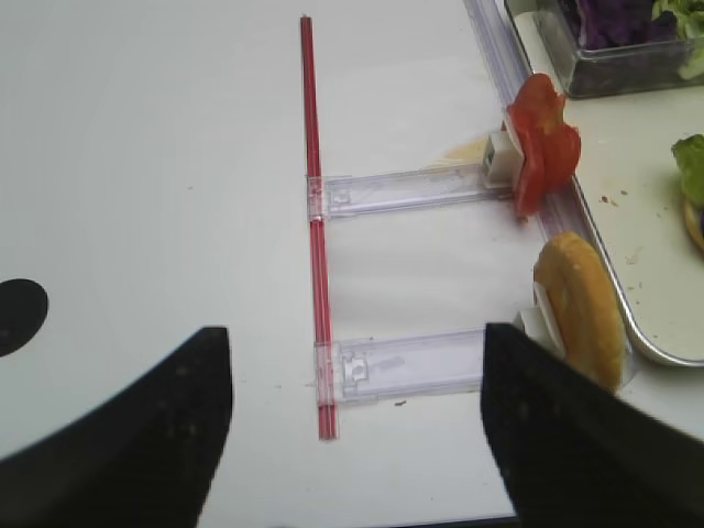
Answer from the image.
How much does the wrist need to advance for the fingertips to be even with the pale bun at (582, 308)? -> In the gripper's forward direction, the gap from the tips to the pale bun at (582, 308) measures 128 mm.
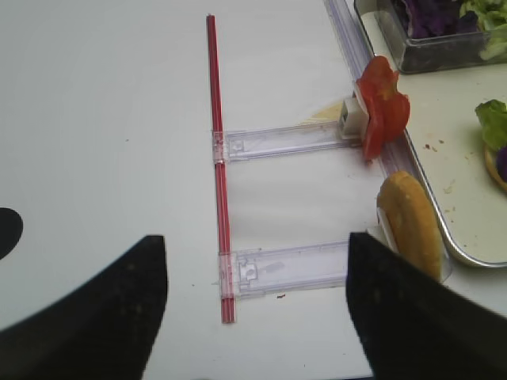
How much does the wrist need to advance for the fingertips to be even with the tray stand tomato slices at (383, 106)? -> In the gripper's forward direction, the gap from the tips to the tray stand tomato slices at (383, 106) measures 257 mm.
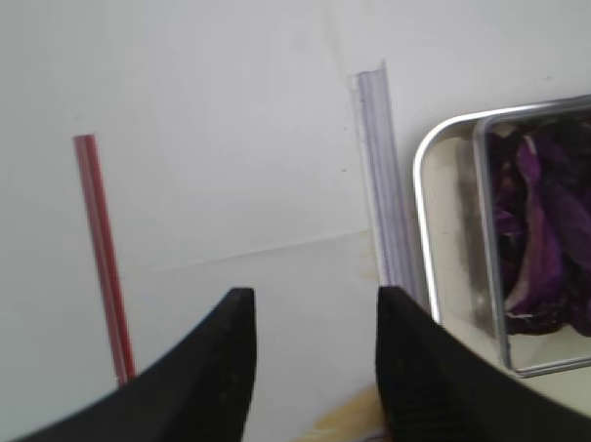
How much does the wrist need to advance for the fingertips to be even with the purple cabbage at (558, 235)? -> In the gripper's forward direction, the gap from the tips to the purple cabbage at (558, 235) measures 130 mm.
